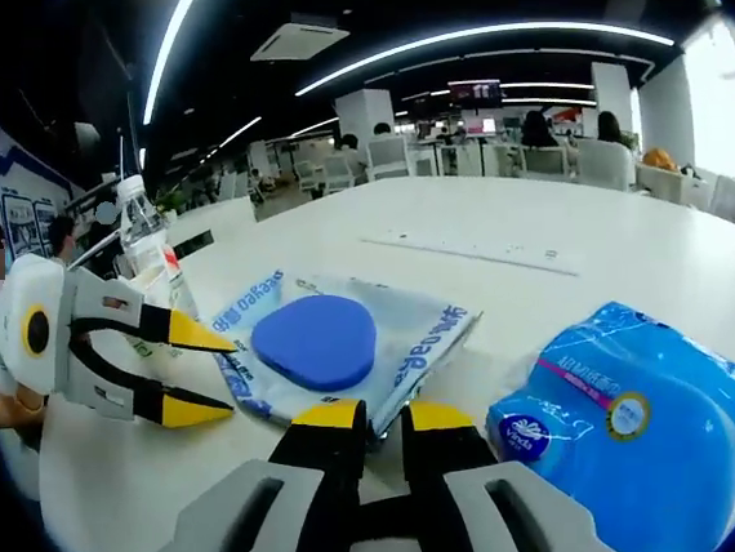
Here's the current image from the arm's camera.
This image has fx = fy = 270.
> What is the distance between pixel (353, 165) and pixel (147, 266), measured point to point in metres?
Roughly 3.325 meters.
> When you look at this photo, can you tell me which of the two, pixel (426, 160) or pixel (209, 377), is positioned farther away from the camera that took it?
Pixel (426, 160).
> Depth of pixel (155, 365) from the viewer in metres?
Roughly 0.172 meters.
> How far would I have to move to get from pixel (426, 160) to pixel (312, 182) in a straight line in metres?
Roughly 2.080 meters.
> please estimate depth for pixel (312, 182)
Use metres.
Roughly 4.526 meters.
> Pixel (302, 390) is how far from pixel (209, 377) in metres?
Roughly 0.097 meters.
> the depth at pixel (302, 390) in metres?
Roughly 0.155 meters.
